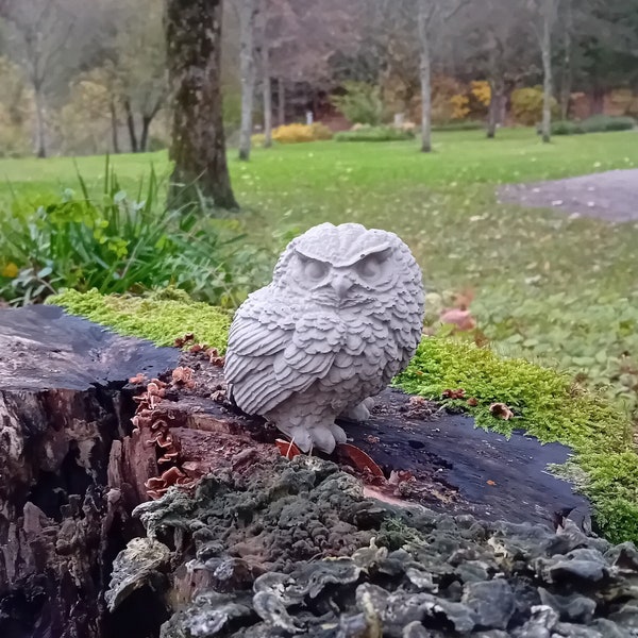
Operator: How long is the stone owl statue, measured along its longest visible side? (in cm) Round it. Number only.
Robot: 11
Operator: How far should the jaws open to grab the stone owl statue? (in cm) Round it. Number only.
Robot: 8
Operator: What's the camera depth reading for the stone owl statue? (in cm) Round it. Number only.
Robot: 55
